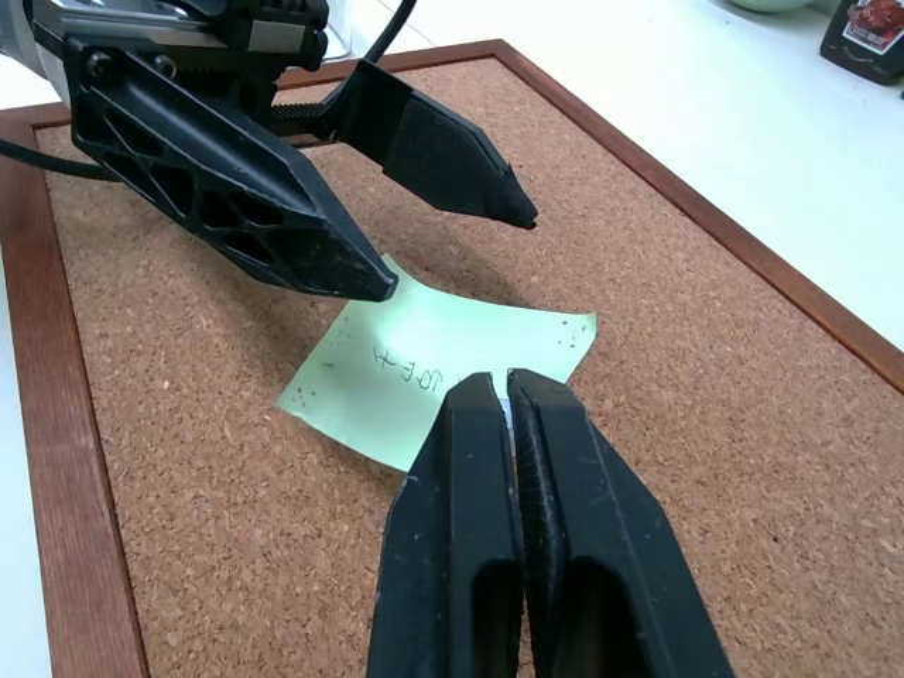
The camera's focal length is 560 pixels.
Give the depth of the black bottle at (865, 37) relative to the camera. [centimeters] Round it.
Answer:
40 centimetres
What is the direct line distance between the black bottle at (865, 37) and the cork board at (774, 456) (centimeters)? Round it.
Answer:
39 centimetres
